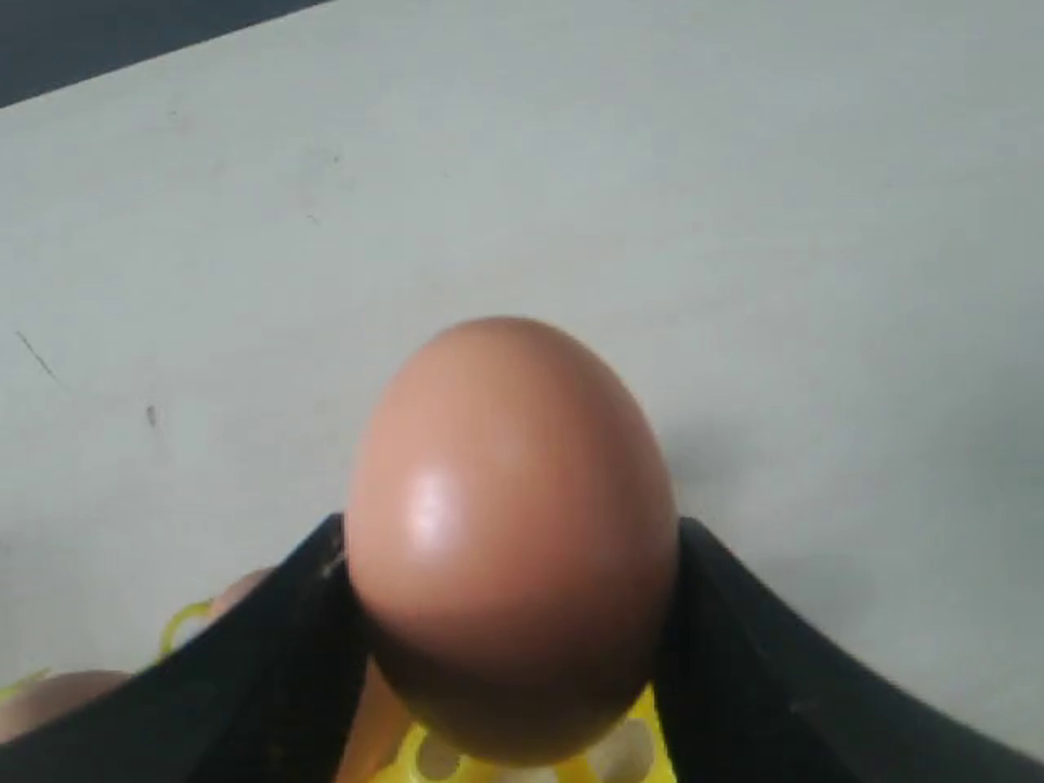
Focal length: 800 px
1. What gripper opening do I need for the brown egg at (513, 522)? Tell me briefly.
Maybe 4.1 centimetres.
